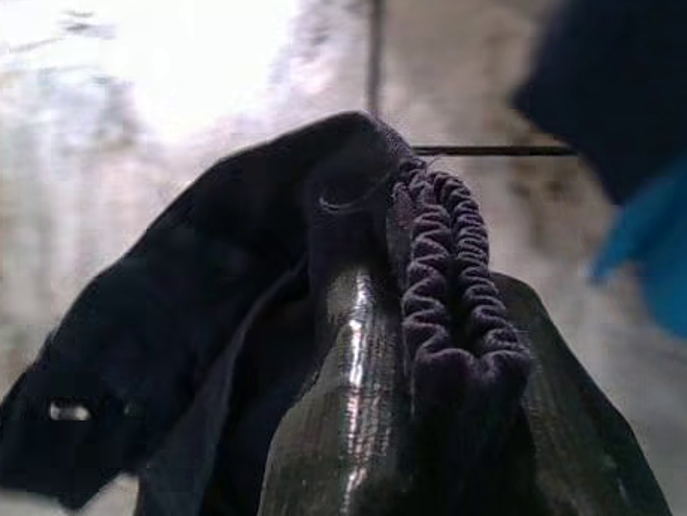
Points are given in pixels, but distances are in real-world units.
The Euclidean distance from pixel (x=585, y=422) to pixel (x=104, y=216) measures 93.0 centimetres.
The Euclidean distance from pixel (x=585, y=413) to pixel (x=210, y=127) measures 101.6 centimetres.
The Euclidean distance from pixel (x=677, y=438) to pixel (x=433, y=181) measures 85.7 centimetres.
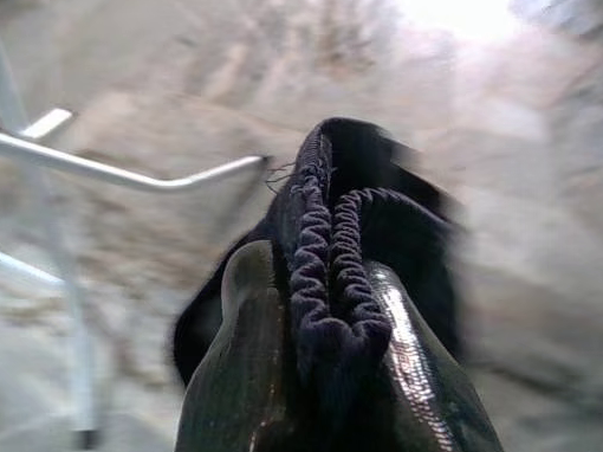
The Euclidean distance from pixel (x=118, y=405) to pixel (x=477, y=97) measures 84.7 centimetres.
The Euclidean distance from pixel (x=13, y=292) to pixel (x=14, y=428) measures 24.9 centimetres.
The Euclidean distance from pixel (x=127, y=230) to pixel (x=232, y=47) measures 51.7 centimetres.
